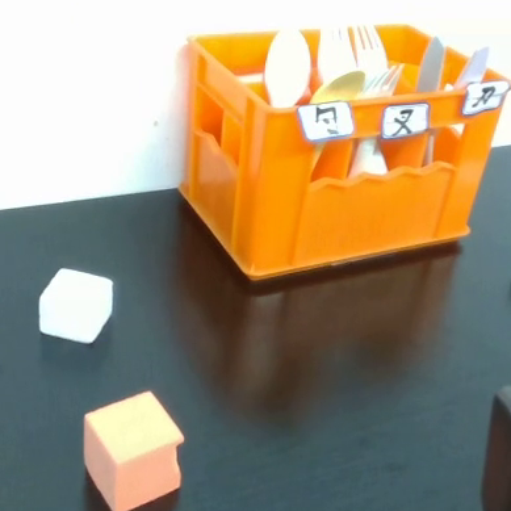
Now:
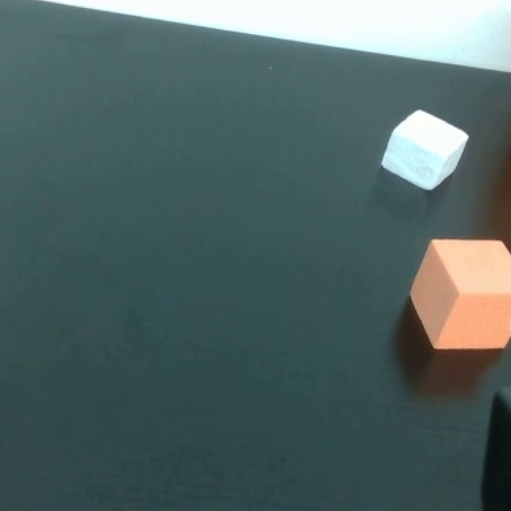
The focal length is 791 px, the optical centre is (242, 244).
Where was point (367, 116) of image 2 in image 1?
[20, 279]
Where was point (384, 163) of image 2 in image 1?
[42, 329]
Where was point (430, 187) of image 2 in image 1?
[91, 339]
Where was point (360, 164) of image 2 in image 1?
[20, 336]
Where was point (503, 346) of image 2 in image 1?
[178, 485]
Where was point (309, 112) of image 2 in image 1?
out of view
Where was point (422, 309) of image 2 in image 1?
[97, 479]
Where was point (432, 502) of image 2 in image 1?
out of view
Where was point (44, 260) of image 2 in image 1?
out of view
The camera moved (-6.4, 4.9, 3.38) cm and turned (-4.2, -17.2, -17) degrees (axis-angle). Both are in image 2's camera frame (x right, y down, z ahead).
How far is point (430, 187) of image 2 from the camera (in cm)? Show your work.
Same point in image 1: (91, 339)
Lens distortion: small
Corrected for the turn = (91, 339) rotated by (4.2, 17.2, 17) degrees = (315, 268)
Disparity in x = 315 - 430 = -115 px
Pixels from centre = 315 - 242 = 73 px
Depth = (focal length · move right - pixels from centre · move ahead) / disparity = (791 · (-6.4) - 73 · 3.38) / (-115) = (-5062.4 - 246.74) / (-115) = -5309.14 / (-115) = 46.2 cm
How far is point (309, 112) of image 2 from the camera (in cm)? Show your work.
Same point in image 1: out of view, so can't triangulate
Depth ≈ 52.3 cm
